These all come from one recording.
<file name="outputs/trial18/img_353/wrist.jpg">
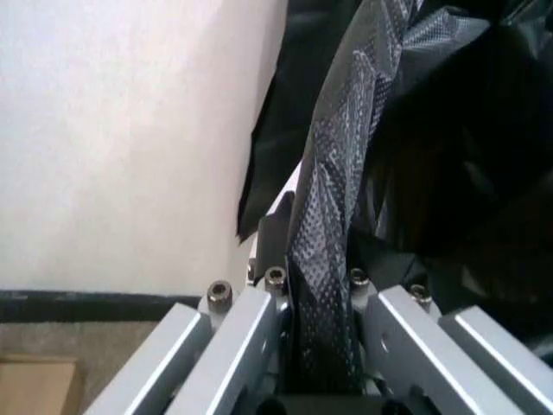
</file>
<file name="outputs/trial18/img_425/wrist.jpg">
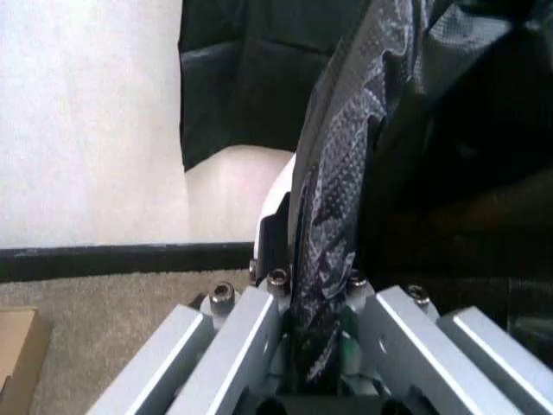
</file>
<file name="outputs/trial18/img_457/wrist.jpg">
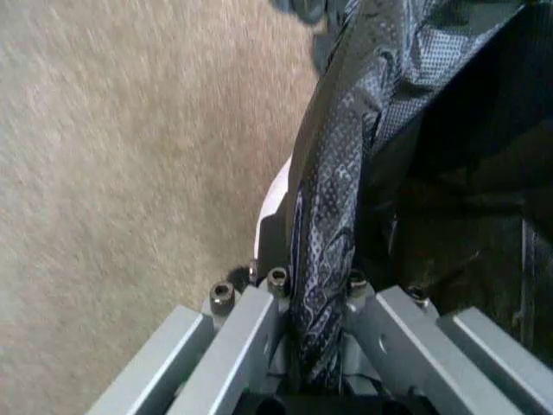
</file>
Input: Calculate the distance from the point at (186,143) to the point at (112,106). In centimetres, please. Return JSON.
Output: {"value_cm": 8.2}
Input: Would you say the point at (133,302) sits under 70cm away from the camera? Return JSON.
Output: {"value": true}
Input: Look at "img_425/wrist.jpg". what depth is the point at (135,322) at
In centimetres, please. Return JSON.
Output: {"value_cm": 44.0}
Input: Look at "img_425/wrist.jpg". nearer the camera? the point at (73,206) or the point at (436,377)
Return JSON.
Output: {"value": "point at (436,377)"}
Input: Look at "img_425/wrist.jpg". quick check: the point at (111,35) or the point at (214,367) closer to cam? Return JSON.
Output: {"value": "point at (214,367)"}
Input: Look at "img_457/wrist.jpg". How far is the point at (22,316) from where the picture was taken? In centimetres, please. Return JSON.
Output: {"value_cm": 26.5}
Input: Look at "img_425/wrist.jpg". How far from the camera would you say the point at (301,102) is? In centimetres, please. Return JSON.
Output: {"value_cm": 37.0}
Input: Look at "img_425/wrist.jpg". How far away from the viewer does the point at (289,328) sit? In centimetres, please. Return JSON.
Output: {"value_cm": 9.0}
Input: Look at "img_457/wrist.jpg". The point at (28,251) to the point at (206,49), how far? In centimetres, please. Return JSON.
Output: {"value_cm": 24.9}
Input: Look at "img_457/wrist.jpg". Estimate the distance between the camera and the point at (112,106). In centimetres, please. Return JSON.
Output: {"value_cm": 30.2}
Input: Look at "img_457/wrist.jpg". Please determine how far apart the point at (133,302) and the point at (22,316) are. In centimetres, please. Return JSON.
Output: {"value_cm": 9.5}
